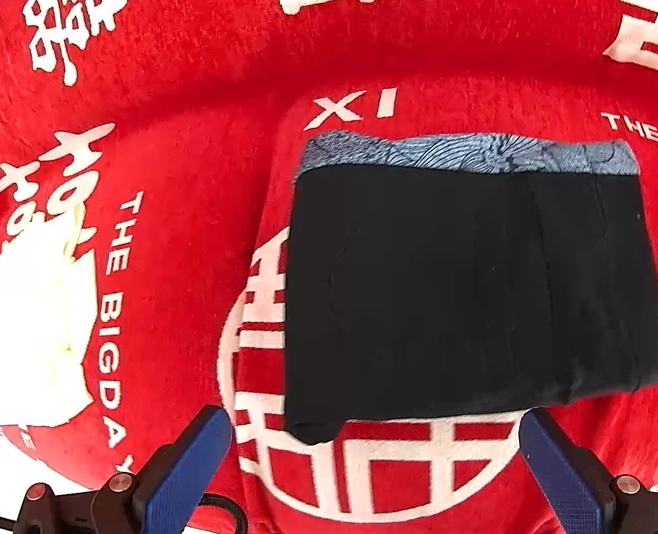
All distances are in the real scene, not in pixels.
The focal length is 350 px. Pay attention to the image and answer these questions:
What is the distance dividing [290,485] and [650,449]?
1.106 feet

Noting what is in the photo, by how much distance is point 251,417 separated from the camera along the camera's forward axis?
280 millimetres

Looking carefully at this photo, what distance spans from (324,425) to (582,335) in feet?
0.541

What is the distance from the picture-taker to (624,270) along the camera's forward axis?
6.39 inches

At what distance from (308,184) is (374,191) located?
0.044 meters

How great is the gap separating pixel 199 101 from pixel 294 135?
0.479 feet

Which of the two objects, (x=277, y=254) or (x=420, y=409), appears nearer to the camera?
(x=420, y=409)

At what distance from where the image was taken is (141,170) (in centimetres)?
38.7

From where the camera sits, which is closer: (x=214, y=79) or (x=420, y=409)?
(x=420, y=409)

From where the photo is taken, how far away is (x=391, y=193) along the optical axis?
21.4cm

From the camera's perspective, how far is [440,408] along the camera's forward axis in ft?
0.574

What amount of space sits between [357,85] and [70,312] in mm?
430

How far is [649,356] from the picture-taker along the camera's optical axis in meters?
0.143

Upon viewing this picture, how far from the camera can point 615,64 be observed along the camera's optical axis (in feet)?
0.777

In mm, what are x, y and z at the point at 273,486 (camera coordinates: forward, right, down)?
(267, -56, 195)

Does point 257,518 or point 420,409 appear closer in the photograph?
point 420,409

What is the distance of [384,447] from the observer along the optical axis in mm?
237

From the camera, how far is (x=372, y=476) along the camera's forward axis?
23.7 cm

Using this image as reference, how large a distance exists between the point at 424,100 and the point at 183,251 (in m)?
0.293

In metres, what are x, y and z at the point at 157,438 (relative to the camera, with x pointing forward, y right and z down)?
(0.286, -0.177, 0.163)

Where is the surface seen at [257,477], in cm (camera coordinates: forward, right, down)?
(27.3, -7.1, 19.0)
